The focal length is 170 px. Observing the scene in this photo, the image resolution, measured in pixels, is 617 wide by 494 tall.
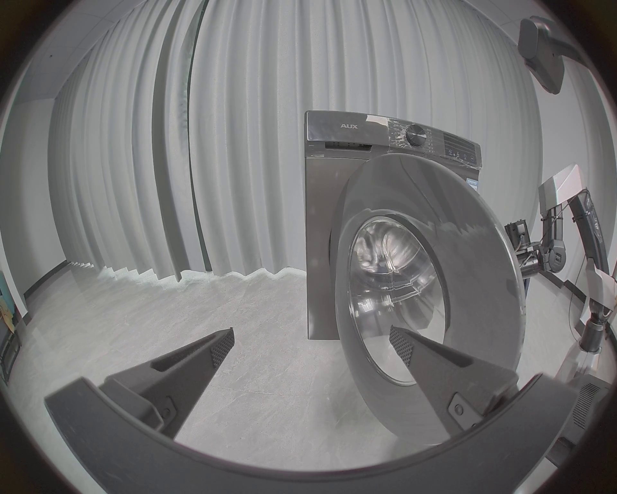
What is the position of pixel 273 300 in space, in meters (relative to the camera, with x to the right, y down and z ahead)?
(-0.194, 0.311, 0.933)

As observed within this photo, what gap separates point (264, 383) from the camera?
498mm

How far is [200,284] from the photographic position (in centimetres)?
104.2

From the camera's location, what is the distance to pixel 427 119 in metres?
0.727

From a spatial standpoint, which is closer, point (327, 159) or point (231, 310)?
point (327, 159)

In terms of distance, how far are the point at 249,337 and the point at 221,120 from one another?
1.175 metres

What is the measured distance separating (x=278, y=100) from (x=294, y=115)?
6.20 inches

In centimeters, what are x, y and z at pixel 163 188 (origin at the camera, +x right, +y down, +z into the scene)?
(-89.4, -36.3, 80.5)

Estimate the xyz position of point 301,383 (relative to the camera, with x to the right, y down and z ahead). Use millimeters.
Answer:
(-21, 497, 503)

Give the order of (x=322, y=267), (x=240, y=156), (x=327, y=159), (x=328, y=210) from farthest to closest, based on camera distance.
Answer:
(x=240, y=156), (x=322, y=267), (x=328, y=210), (x=327, y=159)

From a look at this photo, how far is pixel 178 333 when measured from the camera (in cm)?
65.2

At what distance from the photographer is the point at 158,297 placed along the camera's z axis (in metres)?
0.876

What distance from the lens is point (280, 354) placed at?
24.32 inches

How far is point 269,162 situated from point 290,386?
3.529 ft

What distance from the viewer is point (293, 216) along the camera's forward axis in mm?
1013

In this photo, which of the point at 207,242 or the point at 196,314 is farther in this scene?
the point at 207,242

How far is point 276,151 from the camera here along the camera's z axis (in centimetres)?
89.3

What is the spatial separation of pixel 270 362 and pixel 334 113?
2.814 feet

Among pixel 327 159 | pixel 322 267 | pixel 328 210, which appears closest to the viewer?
pixel 327 159

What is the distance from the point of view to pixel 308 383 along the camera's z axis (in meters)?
0.506

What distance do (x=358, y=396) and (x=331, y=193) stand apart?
0.669 meters

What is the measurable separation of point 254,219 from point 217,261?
0.404m
